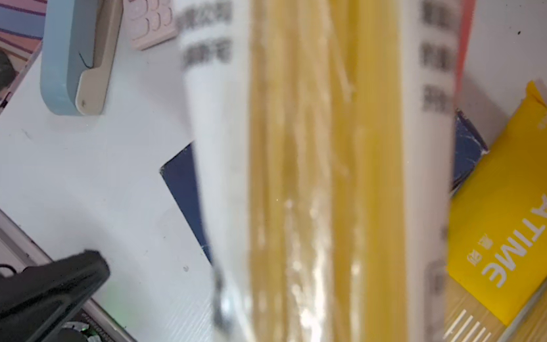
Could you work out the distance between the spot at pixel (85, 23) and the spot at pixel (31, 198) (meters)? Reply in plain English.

The distance of the spot at pixel (85, 23) from the spot at pixel (31, 198) is about 0.177 meters.

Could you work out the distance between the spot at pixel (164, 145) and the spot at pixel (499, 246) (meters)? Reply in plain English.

The distance of the spot at pixel (164, 145) from the spot at pixel (499, 246) is about 0.308 meters.

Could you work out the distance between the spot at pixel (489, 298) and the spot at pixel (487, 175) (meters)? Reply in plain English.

The distance of the spot at pixel (489, 298) from the spot at pixel (487, 175) is about 0.083 meters.

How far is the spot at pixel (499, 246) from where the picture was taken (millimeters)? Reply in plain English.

From the viewpoint of this photo, the spot at pixel (499, 246) is 301 millimeters away.

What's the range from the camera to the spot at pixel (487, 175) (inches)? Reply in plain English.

In camera coordinates, the spot at pixel (487, 175) has a depth of 12.4 inches.

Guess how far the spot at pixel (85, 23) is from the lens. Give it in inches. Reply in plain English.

Along the camera's viewing axis, the spot at pixel (85, 23) is 17.6 inches out.

